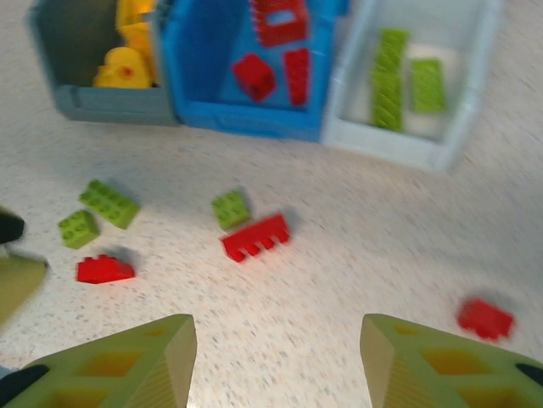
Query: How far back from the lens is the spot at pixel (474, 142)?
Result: 34.0 cm from the camera.
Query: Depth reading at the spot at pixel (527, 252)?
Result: Around 29.9 cm.
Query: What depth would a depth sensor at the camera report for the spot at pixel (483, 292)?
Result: 29.5 cm.
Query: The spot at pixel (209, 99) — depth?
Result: 38.9 cm from the camera.
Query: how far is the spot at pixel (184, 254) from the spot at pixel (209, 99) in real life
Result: Best guess: 18.2 cm.
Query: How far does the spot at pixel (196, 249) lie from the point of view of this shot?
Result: Approximately 35.3 cm.
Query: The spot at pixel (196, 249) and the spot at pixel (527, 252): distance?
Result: Somewhere around 31.7 cm.
